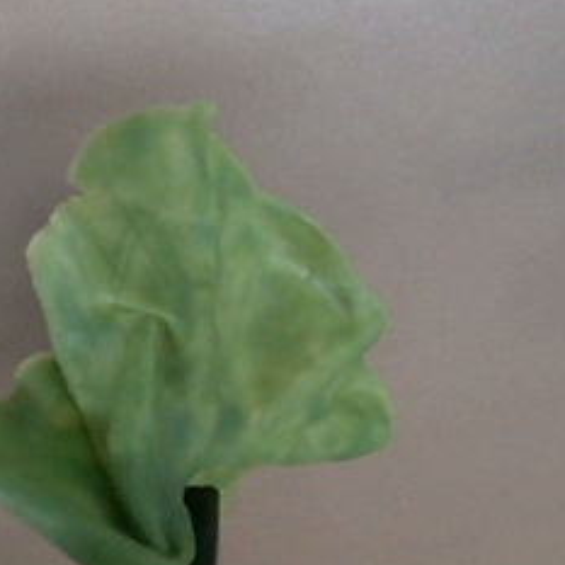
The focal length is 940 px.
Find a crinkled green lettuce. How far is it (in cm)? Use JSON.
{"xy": [214, 326], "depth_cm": 13.9}
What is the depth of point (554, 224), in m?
0.33
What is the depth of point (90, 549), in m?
0.13
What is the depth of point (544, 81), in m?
0.32
